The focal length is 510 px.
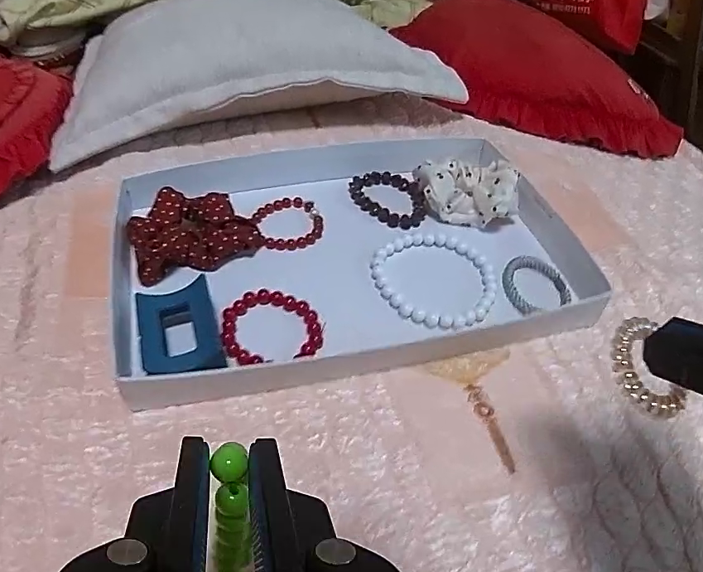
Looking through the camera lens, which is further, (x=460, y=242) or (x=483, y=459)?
(x=460, y=242)

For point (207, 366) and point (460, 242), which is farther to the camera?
point (460, 242)

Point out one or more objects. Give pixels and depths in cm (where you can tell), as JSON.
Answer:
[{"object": "green bead bracelet", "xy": [228, 505]}, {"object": "blue hair clip", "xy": [175, 336], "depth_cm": 29.5}, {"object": "white tray", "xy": [363, 363], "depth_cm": 29.3}, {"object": "pink bedspread", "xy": [0, 372], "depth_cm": 27.4}]

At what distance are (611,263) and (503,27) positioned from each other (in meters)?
0.372

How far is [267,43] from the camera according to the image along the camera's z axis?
458 mm

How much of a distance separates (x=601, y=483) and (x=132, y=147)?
0.493m

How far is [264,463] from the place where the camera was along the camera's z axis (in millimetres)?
105

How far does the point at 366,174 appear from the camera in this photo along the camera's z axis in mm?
441

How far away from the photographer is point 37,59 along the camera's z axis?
2.273 feet

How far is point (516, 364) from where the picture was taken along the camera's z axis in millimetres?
322

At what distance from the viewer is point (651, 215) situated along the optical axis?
1.554 feet

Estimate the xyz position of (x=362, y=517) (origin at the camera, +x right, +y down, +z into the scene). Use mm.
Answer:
(10, 116, 241)

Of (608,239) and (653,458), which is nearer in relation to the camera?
(653,458)

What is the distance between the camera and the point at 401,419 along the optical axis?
286 mm

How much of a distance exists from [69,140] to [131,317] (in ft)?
0.781

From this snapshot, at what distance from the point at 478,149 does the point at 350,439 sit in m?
0.319

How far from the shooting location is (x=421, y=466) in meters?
0.265

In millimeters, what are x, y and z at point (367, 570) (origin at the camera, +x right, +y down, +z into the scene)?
(4, 43, 69)
